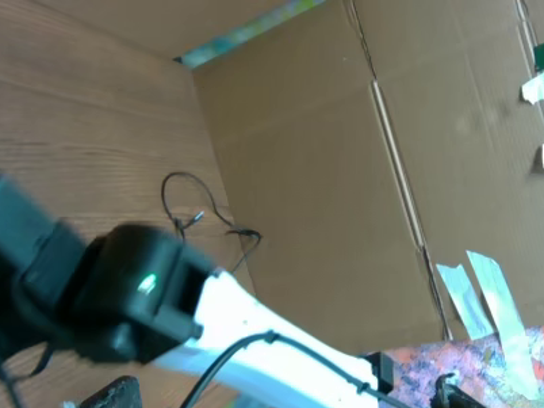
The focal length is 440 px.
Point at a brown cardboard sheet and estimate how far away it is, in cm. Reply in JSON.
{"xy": [337, 270], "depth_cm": 107.0}
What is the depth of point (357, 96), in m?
1.001
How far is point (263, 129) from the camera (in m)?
1.100
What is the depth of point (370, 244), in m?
1.031
